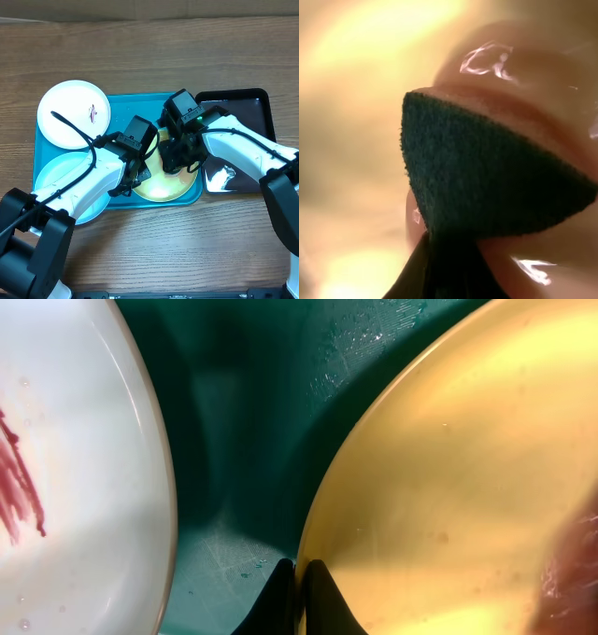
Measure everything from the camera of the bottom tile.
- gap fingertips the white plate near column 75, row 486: 69 mm
